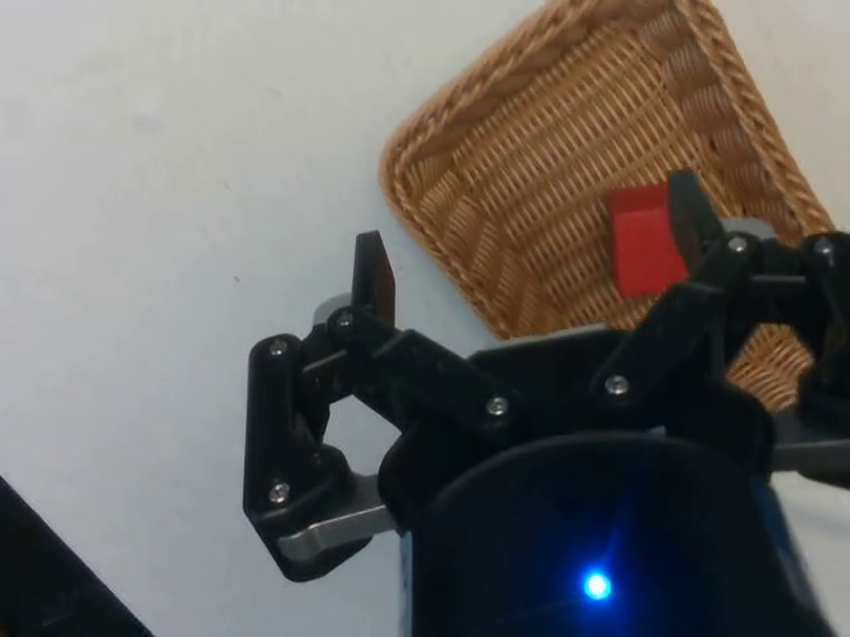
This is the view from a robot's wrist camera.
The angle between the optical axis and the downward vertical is 29 deg.
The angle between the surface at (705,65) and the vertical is 23 deg.
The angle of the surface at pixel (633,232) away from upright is 84 deg.
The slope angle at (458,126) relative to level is 67 deg.
